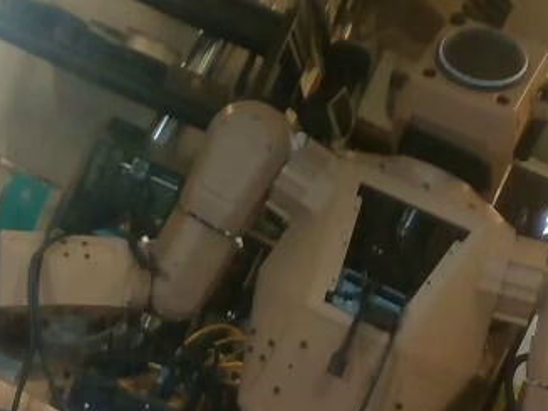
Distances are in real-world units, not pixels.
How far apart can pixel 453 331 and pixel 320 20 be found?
284.7 cm

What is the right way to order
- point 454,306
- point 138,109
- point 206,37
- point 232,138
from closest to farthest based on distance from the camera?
point 454,306 → point 232,138 → point 206,37 → point 138,109

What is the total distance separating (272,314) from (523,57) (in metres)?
0.388

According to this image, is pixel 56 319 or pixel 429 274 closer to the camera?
pixel 429 274

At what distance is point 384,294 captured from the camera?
107.7cm

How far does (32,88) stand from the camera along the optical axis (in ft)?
11.659

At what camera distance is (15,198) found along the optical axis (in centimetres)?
307.3

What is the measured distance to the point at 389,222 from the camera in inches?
43.72

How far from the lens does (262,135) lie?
3.680ft

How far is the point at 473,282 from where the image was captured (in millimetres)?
1069

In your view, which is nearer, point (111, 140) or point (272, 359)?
point (272, 359)

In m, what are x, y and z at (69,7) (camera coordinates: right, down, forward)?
(-0.654, -0.632, 3.311)

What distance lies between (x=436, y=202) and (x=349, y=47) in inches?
127.05

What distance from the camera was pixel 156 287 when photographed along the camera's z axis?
1.198 meters

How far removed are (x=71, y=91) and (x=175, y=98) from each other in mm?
630

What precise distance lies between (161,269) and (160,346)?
13.0cm

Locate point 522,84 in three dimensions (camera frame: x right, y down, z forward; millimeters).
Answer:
(262, -127, 1087)

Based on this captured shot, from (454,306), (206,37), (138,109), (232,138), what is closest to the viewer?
(454,306)

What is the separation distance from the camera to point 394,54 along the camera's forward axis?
14.494ft

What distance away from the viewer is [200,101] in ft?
10.025

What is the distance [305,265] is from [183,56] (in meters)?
2.269

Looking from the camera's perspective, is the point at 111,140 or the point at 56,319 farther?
the point at 111,140

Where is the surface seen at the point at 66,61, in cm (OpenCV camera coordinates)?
(-62.6, -43.4, 310.8)
